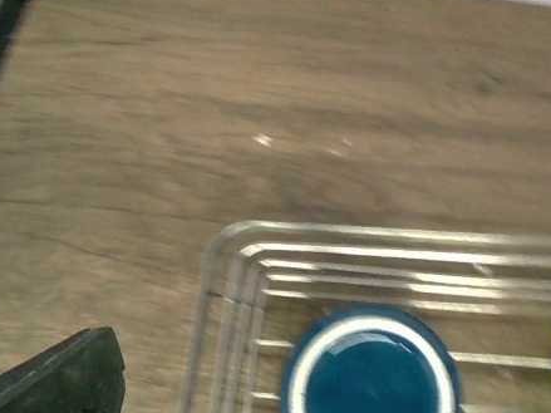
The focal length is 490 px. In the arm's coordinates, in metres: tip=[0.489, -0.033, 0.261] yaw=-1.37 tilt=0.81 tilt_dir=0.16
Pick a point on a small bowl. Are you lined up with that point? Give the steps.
Small bowl: pixel (370, 392)
Where the gripper would land if lowered straight down: (336, 363)
Offset right in the image ≈ 0.015 m
Offset up in the image ≈ -0.011 m
Image right, in the arm's axes = (cos(yaw), sin(yaw)) = (cos(-1.37), sin(-1.37)) = (0.199, -0.980)
Image up, in the arm's axes = (-sin(yaw), cos(yaw)) = (0.980, 0.199)
Move = offset right · image right + offset up · image up = 0.015 · (0.199, -0.980) + (-0.011) · (0.980, 0.199) = (-0.008, -0.017) m
Target = tip + move = (0.489, -0.033) + (-0.008, -0.017) = (0.481, -0.050) m
Distance to move = √((-0.008)² + (-0.017)²) = 0.019 m
Lined up (within 0.02 m)? 0.019 < 0.02, so yes
